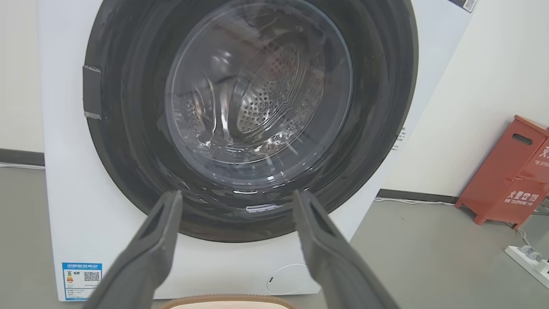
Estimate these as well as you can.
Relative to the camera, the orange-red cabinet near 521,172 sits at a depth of 62.0in.
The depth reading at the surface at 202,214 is 19.3in.
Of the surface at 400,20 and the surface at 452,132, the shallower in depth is the surface at 400,20.
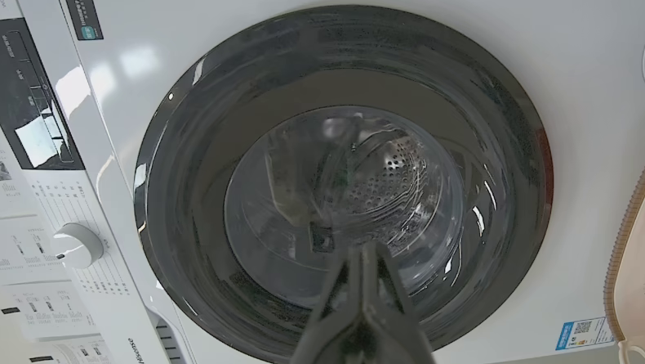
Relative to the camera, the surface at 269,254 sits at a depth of 24.2in.
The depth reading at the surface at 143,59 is 18.5in.
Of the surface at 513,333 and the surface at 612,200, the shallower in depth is the surface at 612,200.
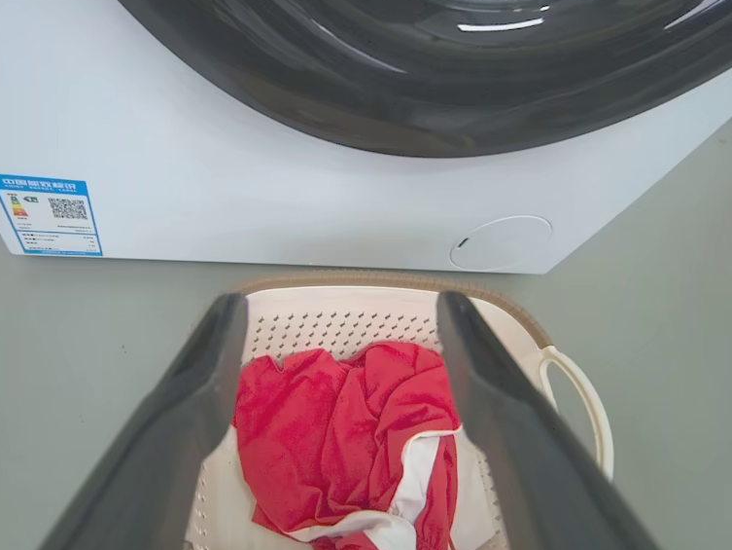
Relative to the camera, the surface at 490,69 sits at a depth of 12.8in.
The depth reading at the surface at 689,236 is 34.3in.
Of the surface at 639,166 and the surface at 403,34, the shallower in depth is the surface at 403,34.
